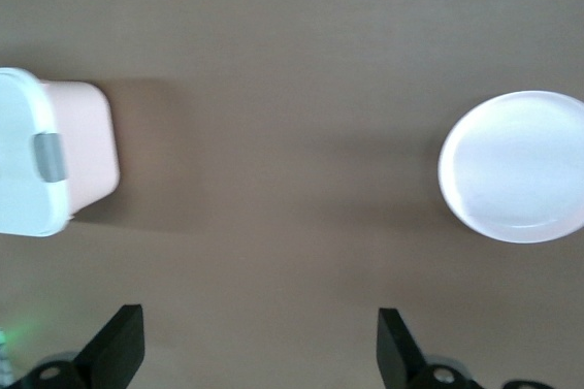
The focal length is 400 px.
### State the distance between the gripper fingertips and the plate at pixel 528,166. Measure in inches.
17.2 in.

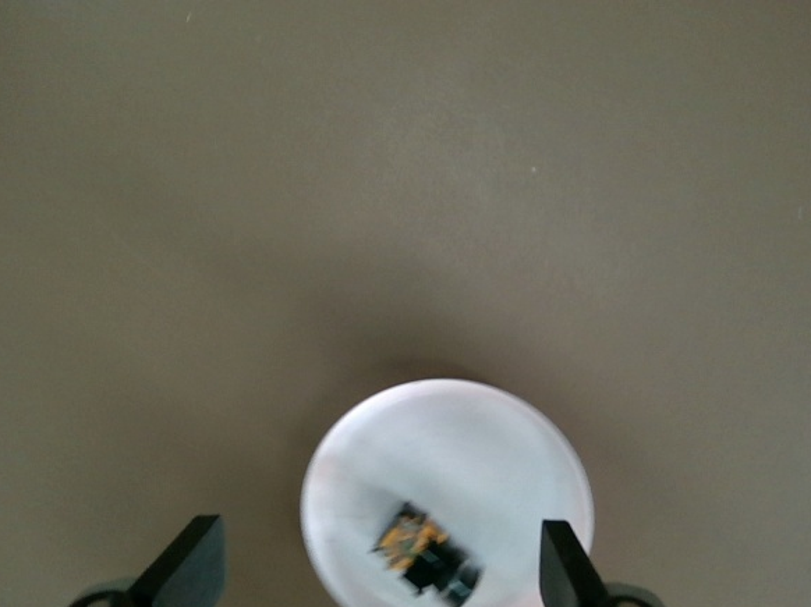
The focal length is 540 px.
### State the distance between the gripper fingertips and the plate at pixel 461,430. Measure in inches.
7.4 in.

